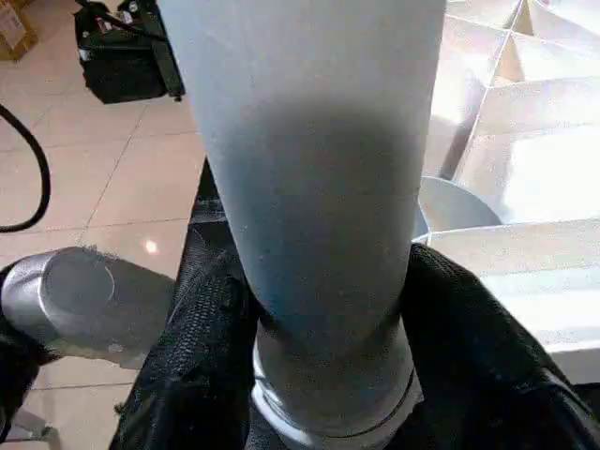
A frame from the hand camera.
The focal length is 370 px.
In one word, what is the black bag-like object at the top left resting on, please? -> Floor
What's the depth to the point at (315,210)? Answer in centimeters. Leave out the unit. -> 6
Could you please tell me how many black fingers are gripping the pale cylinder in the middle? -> There are two black fingers gripping it.
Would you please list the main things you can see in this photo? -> I can see two pale grey cylinders, black gripper fingers, a white ribbed panel, a black cable, a black bag-like object, part of a cardboard box and a tiled floor.
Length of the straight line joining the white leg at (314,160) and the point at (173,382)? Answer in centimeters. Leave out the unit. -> 4
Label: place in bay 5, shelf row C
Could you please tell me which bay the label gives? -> Bay 5
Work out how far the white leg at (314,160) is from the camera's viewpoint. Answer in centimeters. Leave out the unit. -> 6
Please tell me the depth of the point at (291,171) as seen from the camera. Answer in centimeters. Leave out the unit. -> 6
